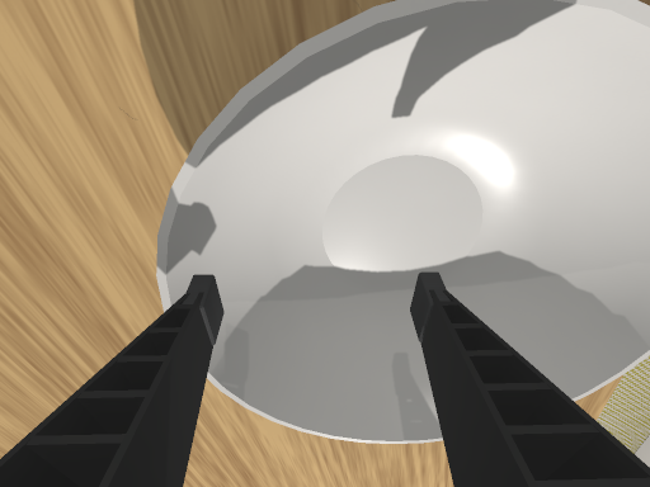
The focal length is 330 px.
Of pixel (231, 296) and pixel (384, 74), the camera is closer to pixel (384, 74).
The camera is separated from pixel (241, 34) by 4.8 inches.
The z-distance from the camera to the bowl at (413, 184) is 6.0 inches.
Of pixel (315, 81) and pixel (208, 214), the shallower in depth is pixel (315, 81).
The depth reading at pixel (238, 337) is 6.0 inches.
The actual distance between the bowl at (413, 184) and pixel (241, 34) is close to 3.6 inches.
